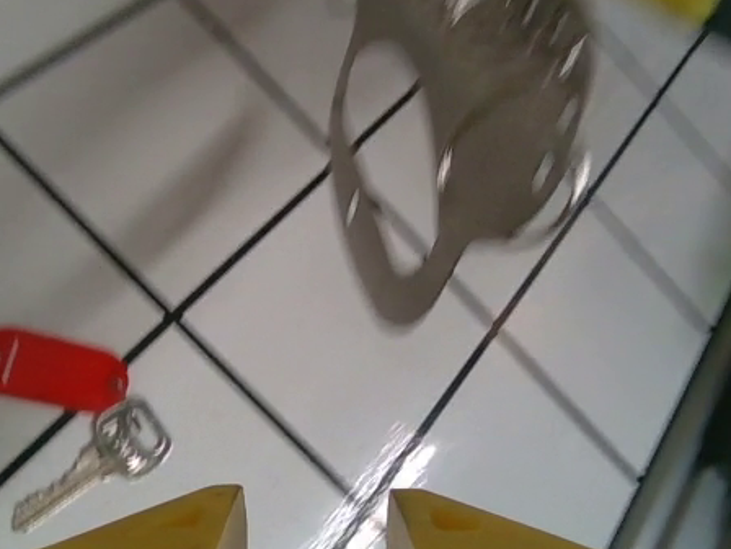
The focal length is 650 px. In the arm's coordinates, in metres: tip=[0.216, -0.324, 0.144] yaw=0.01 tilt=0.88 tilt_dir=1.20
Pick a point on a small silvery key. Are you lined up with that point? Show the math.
Small silvery key: pixel (100, 463)
Where the gripper would land, going straight down: (147, 511)
Gap right in the picture ≈ -0.017 m
Gap up in the picture ≈ 0.014 m
Picture right, in the arm's axes = (cos(yaw), sin(yaw)) = (cos(0.01), sin(0.01)) = (1.000, 0.010)
Picture up, in the arm's axes = (-sin(yaw), cos(yaw)) = (-0.010, 1.000)
Move = gap right × picture right + gap up × picture up = -0.017 × (1.000, 0.010) + 0.014 × (-0.010, 1.000) = (-0.017, 0.014) m
New position = tip + move = (0.216, -0.324) + (-0.017, 0.014) = (0.199, -0.310) m
Length of the move = √((-0.017)² + 0.014²) = 0.022 m
Lined up (within 0.02 m)? 0.022 ≥ 0.02, so no
